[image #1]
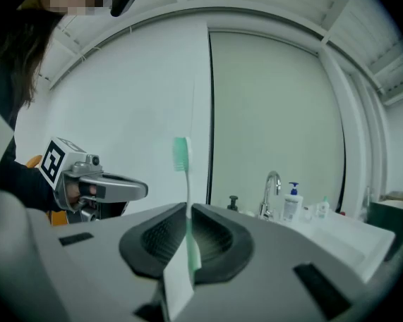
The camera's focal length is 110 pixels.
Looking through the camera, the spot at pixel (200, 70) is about 531 mm away.
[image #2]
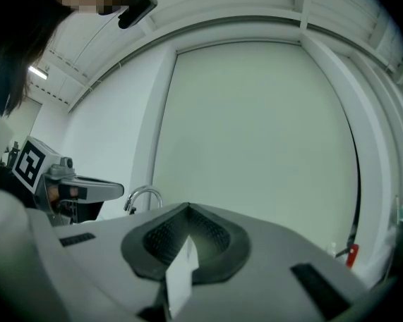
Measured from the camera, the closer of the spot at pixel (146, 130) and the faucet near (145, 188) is the faucet near (145, 188).
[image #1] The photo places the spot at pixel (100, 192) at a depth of 109 mm.
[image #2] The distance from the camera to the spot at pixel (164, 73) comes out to 736 mm.
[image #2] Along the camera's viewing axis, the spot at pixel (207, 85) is 709 mm out.
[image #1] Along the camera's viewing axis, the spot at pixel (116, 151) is 559 mm out.
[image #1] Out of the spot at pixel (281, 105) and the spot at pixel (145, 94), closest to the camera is the spot at pixel (145, 94).
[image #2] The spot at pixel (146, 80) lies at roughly 679 mm from the camera.
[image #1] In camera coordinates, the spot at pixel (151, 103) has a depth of 550 mm.
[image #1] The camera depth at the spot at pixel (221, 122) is 681 mm.
